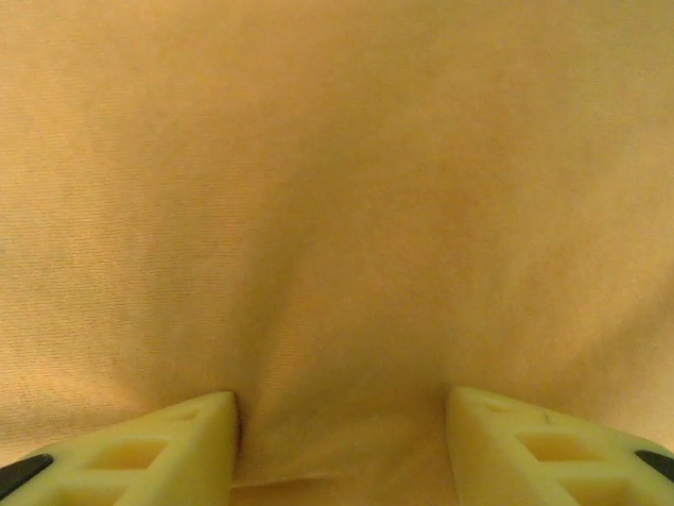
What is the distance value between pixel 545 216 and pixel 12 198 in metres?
0.111

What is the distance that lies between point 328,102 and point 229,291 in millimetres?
43

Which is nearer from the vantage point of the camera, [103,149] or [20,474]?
[20,474]

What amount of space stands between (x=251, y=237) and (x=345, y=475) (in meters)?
0.060

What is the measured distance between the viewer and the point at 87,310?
8.7 centimetres

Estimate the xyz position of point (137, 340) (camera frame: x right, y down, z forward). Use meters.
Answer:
(-0.043, 0.019, 0.088)

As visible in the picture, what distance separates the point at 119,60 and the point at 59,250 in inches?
1.60

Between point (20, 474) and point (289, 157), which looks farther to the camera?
point (289, 157)

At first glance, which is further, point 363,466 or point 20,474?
point 363,466

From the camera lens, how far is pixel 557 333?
0.298 feet

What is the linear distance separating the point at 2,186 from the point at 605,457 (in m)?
0.120

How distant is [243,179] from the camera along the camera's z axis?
0.084 metres

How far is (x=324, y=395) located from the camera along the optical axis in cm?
9.2

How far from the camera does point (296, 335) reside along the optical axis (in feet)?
0.292

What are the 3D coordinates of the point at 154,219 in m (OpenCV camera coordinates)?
(-0.038, -0.007, 0.086)

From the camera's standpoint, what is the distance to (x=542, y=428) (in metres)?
0.071

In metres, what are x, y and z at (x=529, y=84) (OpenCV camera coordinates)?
(0.038, -0.033, 0.081)

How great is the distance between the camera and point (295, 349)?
8.9 cm

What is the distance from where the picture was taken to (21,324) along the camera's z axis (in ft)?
0.280

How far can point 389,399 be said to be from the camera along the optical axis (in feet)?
0.301

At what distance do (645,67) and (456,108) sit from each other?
3.8cm
